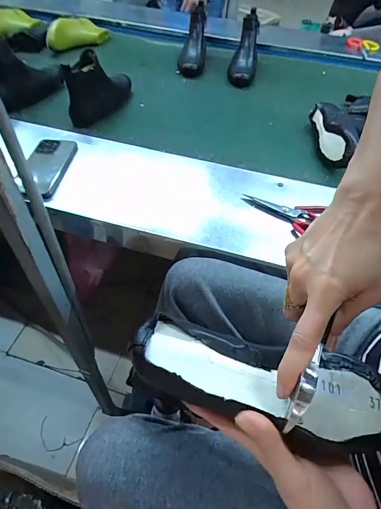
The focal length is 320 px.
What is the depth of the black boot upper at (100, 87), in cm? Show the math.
Opposite edges: (70, 118), (130, 79)
Actual size ≈ 18.2 cm
Size in pixels = √((130 − 70)² + (118 − 79)²) = 72 px
Distance = focal length × actual size / size in pixels = 320 × 18.2 / 72 = 80.9 cm
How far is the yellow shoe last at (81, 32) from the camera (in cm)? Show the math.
Opposite edges: (45, 42), (108, 30)
Actual size ≈ 21.3 cm
Size in pixels = √((108 − 45)² + (42 − 30)²) = 64 px
Distance = focal length × actual size / size in pixels = 320 × 21.3 / 64 = 106.5 cm
